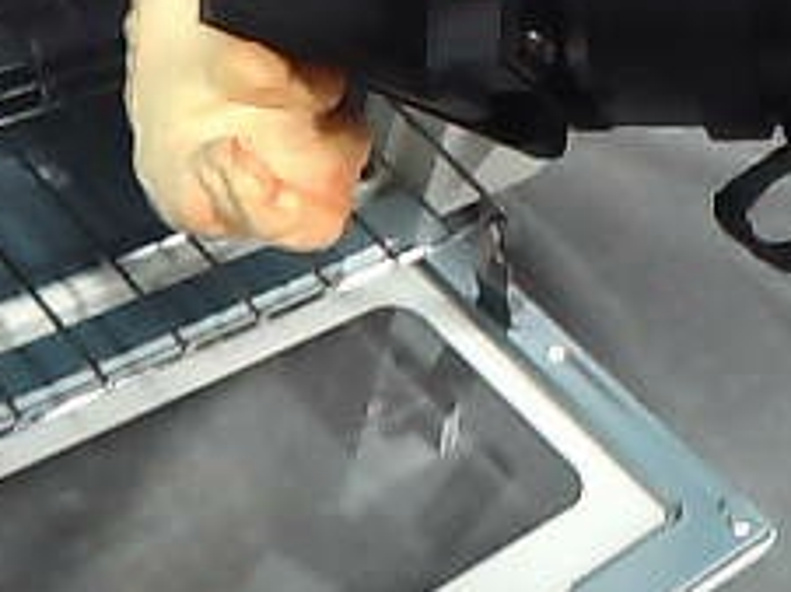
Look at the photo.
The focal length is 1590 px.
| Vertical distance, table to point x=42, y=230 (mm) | 61 |
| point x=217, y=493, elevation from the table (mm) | 0 |
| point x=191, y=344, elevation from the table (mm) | 24 |
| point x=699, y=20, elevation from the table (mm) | 188 |
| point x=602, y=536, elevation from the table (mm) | 38 |
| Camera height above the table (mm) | 370 |
